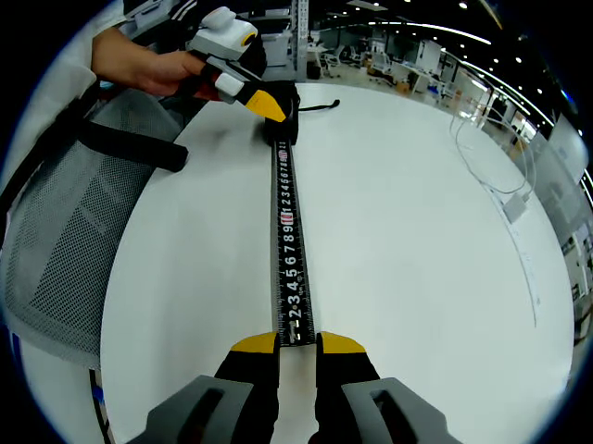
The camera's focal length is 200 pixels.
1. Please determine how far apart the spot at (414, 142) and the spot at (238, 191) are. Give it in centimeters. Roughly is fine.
~31 centimeters
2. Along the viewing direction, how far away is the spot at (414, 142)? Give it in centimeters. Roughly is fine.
The camera is 28 centimeters from the spot at (414, 142).
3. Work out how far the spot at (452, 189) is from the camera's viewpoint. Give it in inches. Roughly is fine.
I'd estimate 9 inches.
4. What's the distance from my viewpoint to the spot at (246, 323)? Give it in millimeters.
The depth is 131 millimeters.
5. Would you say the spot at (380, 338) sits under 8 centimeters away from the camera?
Nope
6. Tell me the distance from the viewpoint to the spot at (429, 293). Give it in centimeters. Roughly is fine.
Close to 14 centimeters.
